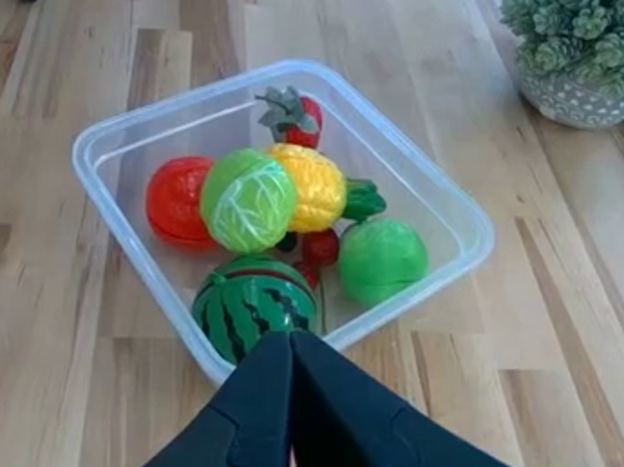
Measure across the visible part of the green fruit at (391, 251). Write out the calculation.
Real size ≈ 4.9 cm
Edge pixels: (340, 277), (420, 237)
Size in pixels = √((420 − 340)² + (277 − 237)²) = 89 px
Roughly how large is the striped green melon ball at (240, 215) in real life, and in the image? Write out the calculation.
Real size ≈ 4.9 cm
Edge pixels: (224, 247), (269, 158)
Size in pixels = √((269 − 224)² + (247 − 158)²) = 100 px
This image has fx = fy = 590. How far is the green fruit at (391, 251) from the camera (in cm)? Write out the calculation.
Depth = focal length × real size ÷ size in pixels = 590 × 4.9 ÷ 89 = 32.5 cm
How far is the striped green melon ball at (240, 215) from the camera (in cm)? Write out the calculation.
Depth = focal length × real size ÷ size in pixels = 590 × 4.9 ÷ 100 = 28.9 cm
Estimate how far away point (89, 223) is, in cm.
37.7
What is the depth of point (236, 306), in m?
0.275
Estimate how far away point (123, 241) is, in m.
0.284
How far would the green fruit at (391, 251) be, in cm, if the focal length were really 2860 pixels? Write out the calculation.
Depth = focal length × real size ÷ size in pixels = 2860 × 4.9 ÷ 89 = 157.5 cm
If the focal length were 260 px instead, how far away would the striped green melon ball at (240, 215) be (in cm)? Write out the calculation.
Depth = focal length × real size ÷ size in pixels = 260 × 4.9 ÷ 100 = 12.7 cm
